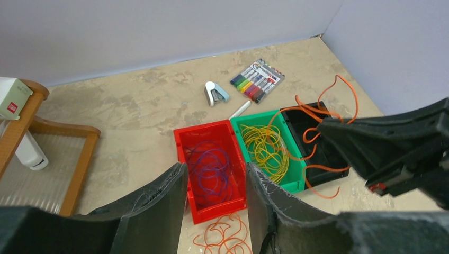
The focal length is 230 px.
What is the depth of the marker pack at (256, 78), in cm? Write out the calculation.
True size ≈ 10.1 cm
Endpoints: (246, 68), (270, 92)
Size in the image = √((270 − 246)² + (92 − 68)²) = 34 px
Depth = focal length × true size / size in the image = 230 × 10.1 / 34 = 68.3 cm
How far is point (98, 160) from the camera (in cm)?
47.8
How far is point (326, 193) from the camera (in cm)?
52.3
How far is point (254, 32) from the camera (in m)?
0.680
